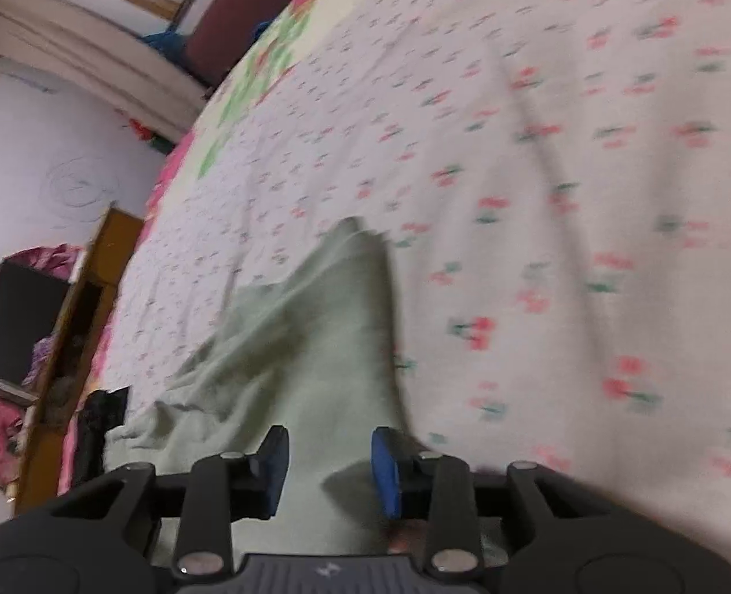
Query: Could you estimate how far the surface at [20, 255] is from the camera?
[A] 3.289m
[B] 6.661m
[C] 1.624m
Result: [C]
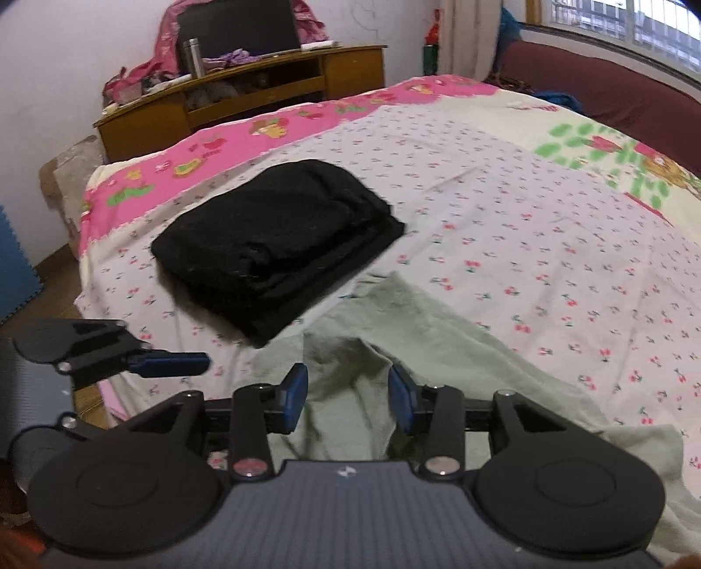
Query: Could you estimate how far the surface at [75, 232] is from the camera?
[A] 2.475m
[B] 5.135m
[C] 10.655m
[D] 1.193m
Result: [D]
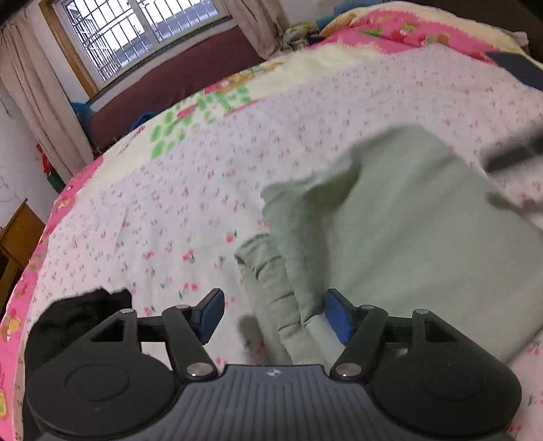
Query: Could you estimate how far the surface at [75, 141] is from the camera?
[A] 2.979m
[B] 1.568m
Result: [B]
